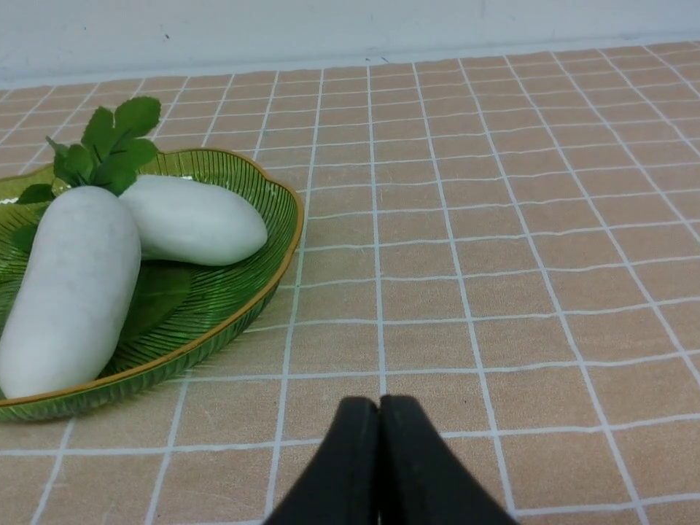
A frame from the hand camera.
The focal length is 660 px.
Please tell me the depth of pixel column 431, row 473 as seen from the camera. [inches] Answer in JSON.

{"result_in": 3.4}

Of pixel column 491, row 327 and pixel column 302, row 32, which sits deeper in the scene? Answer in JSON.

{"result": "pixel column 302, row 32"}

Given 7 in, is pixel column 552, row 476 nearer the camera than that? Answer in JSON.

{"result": false}

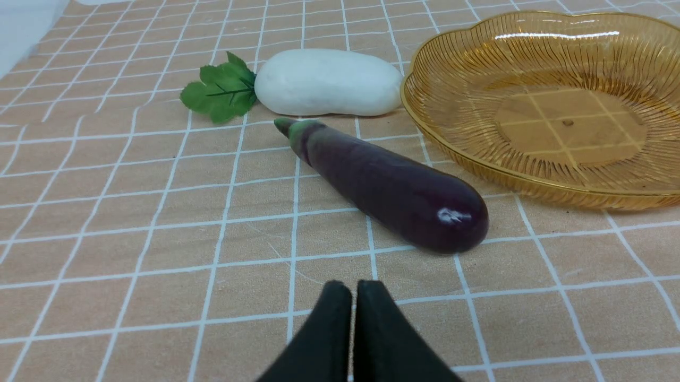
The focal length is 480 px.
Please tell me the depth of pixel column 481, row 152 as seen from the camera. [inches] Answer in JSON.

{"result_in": 13.2}

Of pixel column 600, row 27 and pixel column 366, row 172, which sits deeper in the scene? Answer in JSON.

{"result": "pixel column 600, row 27"}

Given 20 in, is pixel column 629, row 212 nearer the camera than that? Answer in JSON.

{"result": true}

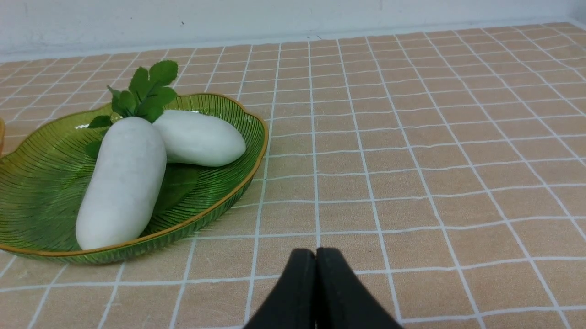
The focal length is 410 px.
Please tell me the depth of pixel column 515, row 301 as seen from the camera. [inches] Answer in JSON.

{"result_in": 10.5}

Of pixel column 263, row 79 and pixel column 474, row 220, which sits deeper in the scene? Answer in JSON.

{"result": "pixel column 263, row 79"}

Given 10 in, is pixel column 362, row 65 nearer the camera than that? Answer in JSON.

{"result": false}

